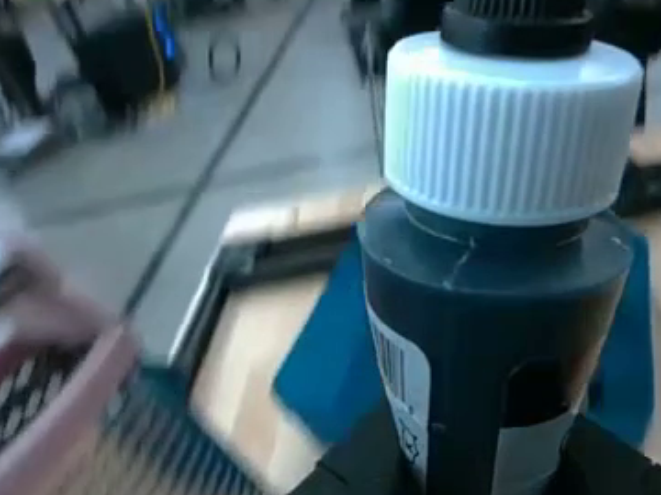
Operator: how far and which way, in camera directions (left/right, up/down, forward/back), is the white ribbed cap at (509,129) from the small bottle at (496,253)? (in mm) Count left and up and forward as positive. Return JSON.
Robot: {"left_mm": 0, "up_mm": 11, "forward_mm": -8}
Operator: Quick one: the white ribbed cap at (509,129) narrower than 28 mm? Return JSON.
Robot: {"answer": true}
